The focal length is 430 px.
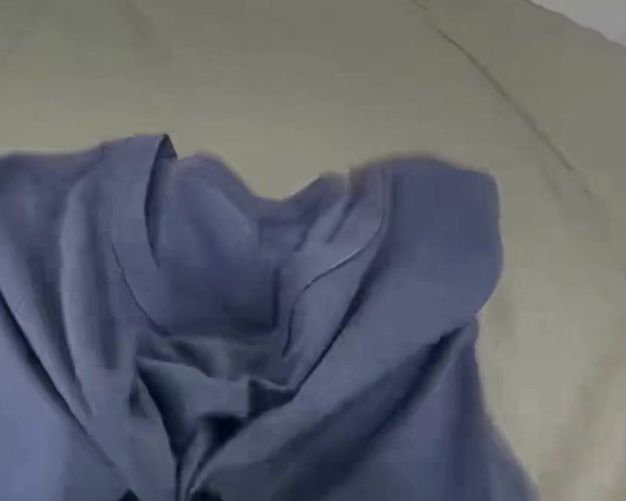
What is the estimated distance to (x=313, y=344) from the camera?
0.154 metres

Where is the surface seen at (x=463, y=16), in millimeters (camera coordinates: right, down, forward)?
(220, -310, 523)

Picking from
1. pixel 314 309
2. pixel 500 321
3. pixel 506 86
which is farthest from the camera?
pixel 506 86

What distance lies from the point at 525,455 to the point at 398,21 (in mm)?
429

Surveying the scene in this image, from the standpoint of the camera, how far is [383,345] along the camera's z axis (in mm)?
158

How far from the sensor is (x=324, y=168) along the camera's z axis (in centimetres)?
24.1

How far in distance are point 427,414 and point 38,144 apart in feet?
0.846

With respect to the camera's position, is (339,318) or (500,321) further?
(500,321)

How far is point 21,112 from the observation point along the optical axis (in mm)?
248

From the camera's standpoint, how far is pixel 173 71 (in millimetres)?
296

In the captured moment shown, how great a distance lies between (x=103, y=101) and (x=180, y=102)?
2.13 inches

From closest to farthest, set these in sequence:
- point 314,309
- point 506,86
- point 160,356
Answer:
point 160,356, point 314,309, point 506,86

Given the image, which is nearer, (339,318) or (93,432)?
(93,432)

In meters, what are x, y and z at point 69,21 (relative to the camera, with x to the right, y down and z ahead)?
(-0.227, -0.250, 0.362)

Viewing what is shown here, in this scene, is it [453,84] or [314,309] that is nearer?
[314,309]

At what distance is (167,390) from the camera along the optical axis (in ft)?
0.423

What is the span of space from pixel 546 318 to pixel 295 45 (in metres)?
0.278

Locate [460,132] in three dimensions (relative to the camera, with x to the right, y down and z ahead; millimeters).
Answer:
(106, -83, 295)

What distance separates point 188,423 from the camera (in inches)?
4.94

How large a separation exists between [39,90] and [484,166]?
0.316 metres

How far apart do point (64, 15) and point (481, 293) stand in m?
0.467

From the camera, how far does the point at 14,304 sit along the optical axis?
132mm

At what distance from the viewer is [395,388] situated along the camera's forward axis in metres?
0.155
